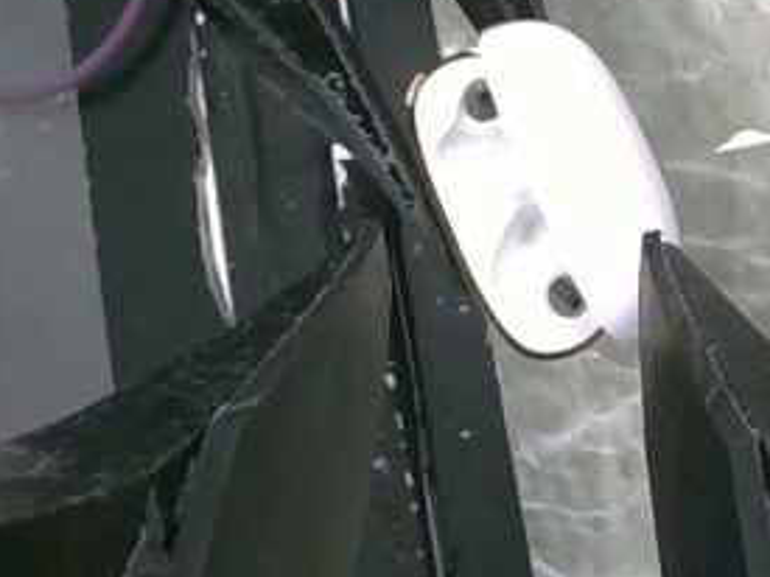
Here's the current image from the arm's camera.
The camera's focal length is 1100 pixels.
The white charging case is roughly 0.04m across.
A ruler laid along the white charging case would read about 0.05m.
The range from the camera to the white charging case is 0.17m.
